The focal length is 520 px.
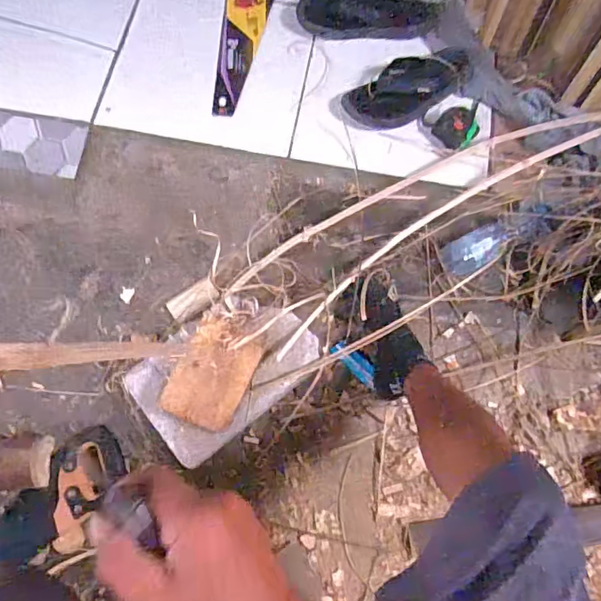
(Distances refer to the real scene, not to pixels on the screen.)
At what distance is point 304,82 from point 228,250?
405 mm

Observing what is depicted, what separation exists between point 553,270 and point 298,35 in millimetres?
733

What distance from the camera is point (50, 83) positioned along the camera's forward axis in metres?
1.081

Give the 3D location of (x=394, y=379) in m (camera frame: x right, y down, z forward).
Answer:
(0.169, 0.141, 0.930)

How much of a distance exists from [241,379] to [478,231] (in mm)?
548

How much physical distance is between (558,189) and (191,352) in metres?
0.767

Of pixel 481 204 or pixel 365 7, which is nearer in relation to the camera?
pixel 481 204

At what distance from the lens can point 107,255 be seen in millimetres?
1024

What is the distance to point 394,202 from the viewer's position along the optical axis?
3.426 ft

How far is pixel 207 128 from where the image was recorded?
1.061 metres

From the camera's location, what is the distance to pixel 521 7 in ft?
3.536

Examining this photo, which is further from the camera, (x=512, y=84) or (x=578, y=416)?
(x=512, y=84)

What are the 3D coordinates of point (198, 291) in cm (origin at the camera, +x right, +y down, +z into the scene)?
(-19.3, -1.7, 97.3)

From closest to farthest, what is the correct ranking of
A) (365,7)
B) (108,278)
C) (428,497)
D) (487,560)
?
(487,560), (428,497), (108,278), (365,7)

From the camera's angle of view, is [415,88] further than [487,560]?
Yes

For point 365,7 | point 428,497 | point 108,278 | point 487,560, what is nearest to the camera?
point 487,560

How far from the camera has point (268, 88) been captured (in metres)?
1.101

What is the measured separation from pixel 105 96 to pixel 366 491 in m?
0.934

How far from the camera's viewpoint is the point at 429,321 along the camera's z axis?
0.973 meters

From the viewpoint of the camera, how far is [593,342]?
38.00 inches

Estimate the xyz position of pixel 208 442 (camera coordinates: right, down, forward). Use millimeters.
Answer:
(-153, 235, 856)

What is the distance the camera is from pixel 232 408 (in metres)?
0.840

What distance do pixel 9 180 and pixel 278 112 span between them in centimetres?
55.9
